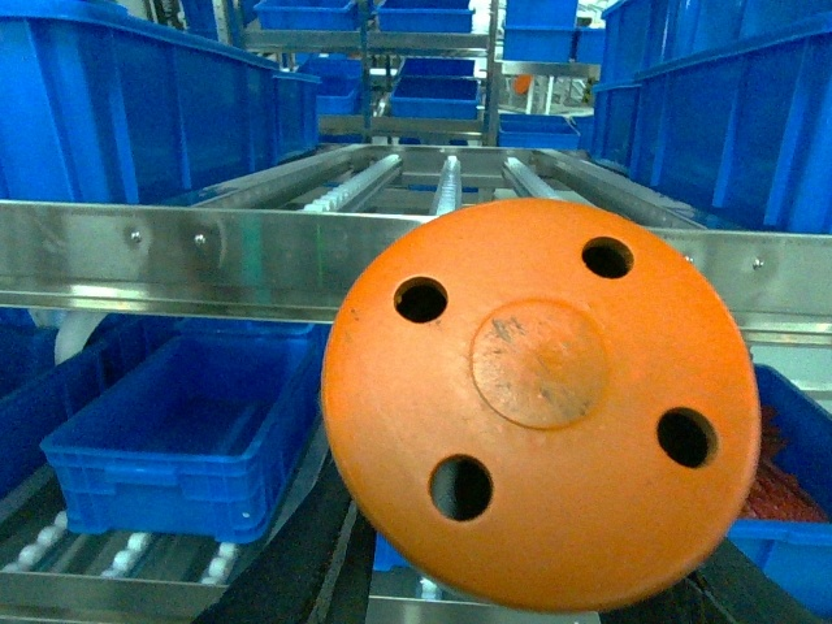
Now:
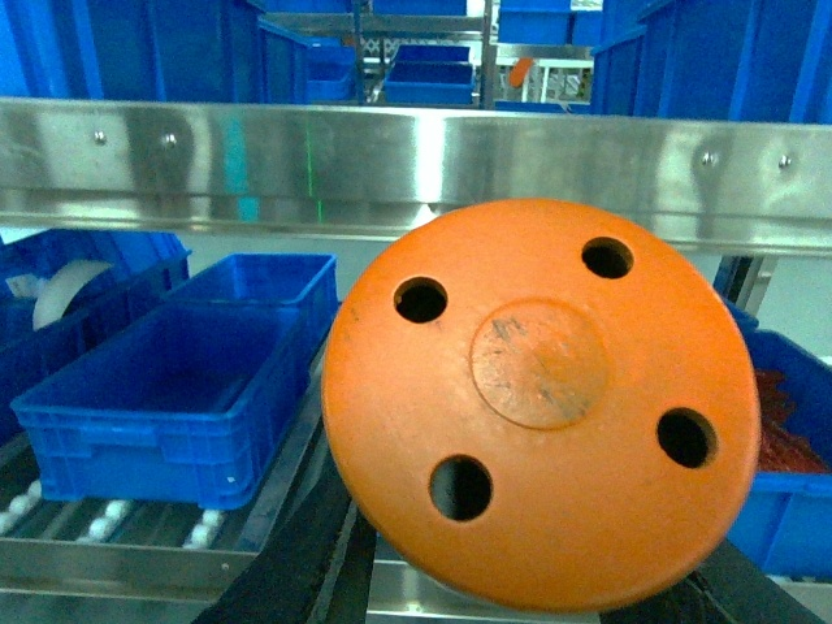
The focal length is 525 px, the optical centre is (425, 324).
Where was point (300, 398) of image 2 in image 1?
[310, 428]
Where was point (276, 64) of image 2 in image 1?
[287, 107]
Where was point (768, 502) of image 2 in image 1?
[752, 547]
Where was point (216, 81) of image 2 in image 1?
[234, 139]
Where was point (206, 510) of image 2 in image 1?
[222, 543]
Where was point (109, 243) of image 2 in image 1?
hidden
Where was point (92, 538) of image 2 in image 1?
[116, 571]
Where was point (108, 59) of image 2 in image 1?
[141, 155]
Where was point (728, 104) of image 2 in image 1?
[714, 186]
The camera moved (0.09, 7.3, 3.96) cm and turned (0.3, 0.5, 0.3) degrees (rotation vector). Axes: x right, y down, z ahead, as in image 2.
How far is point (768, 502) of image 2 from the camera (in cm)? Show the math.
Match in image 1: (752, 547)
Lens distortion: small
Without the rotation = (752, 547) rotated by (-0.3, -0.5, -0.3) degrees = (748, 547)
Parallax in y = 547 − 502 = 45 px
Pixels from centre = 547 − 324 = 223 px
Depth = (focal length × move down − pixels from centre × move ahead) ÷ parallax = (525 × 7.3 − 223 × 3.96) ÷ 45 = (3832.5 − 883.08) ÷ 45 = 2949.42 ÷ 45 = 65.5 cm
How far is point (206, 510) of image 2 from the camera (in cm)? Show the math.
Match in image 1: (222, 543)
Lens distortion: small
Without the rotation = (222, 543) rotated by (-0.3, -0.5, -0.3) degrees = (217, 548)
Parallax in y = 548 − 510 = 38 px
Pixels from centre = 548 − 324 = 224 px
Depth = (focal length × move down − pixels from centre × move ahead) ÷ parallax = (525 × 7.3 − 224 × 3.96) ÷ 38 = (3832.5 − 887.04) ÷ 38 = 2945.46 ÷ 38 = 77.5 cm
